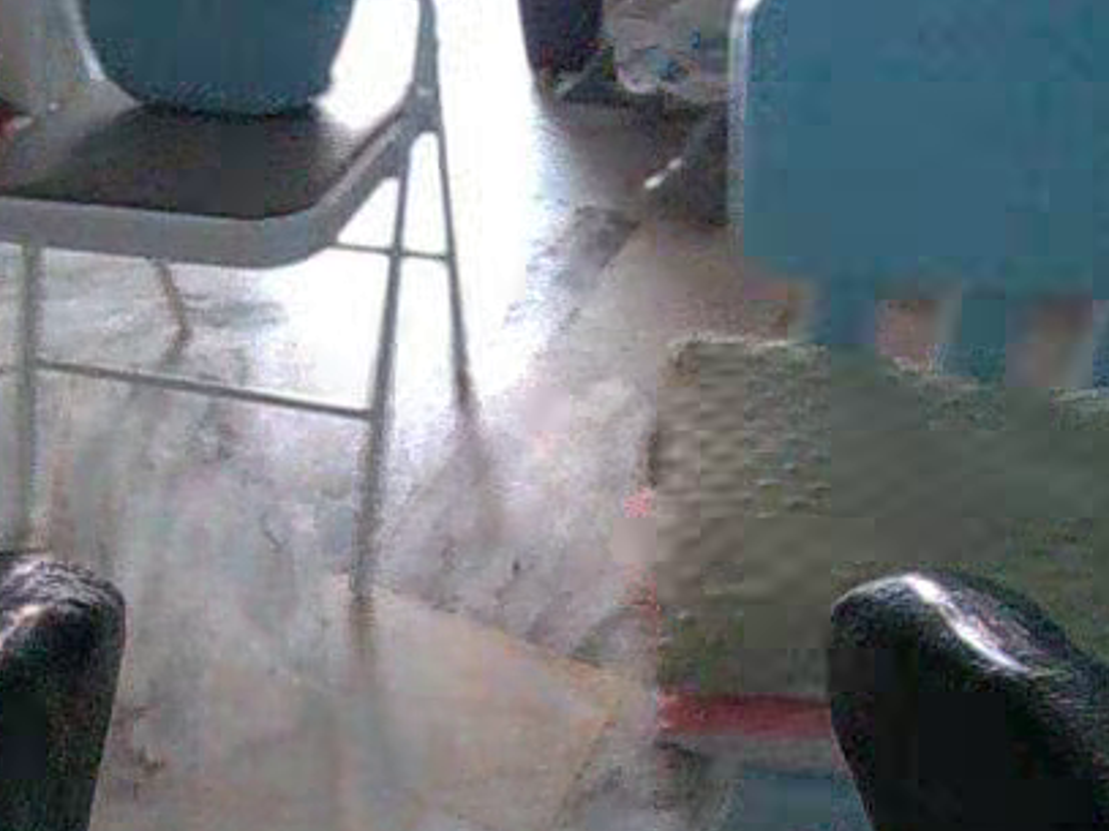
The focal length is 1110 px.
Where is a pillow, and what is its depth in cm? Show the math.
Position in the image: (216, 9)
Opposite edges: (83, 10), (350, 10)
Size in pixels = 350 - 83 = 267 px
Actual size ≈ 26.4 cm
Distance = focal length · actual size / size in pixels = 1110 · 26.4 / 267 = 109.8 cm
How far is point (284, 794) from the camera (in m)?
1.02
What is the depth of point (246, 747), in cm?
105.3
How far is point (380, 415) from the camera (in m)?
1.12
